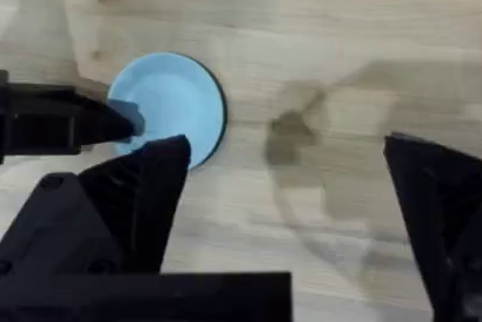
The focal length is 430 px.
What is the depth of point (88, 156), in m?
0.42
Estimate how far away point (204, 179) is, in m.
0.41
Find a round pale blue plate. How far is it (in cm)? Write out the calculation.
Location: (165, 92)
Opposite edges: (109, 95), (225, 119)
Apparent size = sqrt((225 - 109)**2 + (119 - 95)**2) = 118 px
Actual size ~ 11.5 cm
Depth = focal length * actual size / apparent size = 430 * 11.5 / 118 = 41.9 cm
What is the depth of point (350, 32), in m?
0.39
